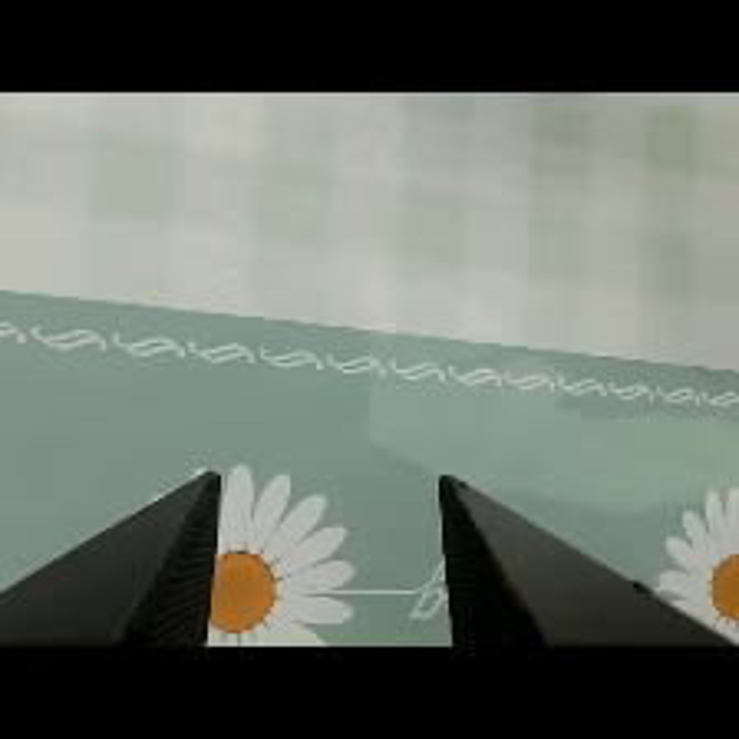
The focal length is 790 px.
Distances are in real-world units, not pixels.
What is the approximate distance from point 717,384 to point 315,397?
26.3cm

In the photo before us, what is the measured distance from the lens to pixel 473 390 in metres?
0.430

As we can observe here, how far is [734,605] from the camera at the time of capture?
488mm

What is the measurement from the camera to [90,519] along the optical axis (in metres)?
0.357

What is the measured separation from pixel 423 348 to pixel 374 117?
0.124 metres

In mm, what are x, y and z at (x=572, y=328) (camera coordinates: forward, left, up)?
(454, -131, 31)

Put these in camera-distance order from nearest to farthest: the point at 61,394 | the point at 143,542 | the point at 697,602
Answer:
the point at 143,542 < the point at 61,394 < the point at 697,602

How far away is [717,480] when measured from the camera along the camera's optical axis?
488 millimetres

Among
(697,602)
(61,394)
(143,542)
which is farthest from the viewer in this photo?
(697,602)

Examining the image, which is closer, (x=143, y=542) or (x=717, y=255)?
(x=143, y=542)

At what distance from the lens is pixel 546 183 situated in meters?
0.451

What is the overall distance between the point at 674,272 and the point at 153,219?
31.1 cm

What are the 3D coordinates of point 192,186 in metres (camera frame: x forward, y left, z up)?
(0.379, 0.072, 0.094)

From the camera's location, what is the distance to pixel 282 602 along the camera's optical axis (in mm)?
387

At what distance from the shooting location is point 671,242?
0.481 meters

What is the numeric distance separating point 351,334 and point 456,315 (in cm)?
6.2

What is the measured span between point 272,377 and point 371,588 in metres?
0.119

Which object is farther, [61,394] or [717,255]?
[717,255]

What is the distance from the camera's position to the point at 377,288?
41.2 centimetres

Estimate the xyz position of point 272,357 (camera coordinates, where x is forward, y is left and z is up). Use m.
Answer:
(0.391, 0.035, 0.012)

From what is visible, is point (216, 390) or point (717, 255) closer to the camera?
point (216, 390)

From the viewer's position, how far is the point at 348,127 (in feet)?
1.340

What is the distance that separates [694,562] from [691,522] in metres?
0.024
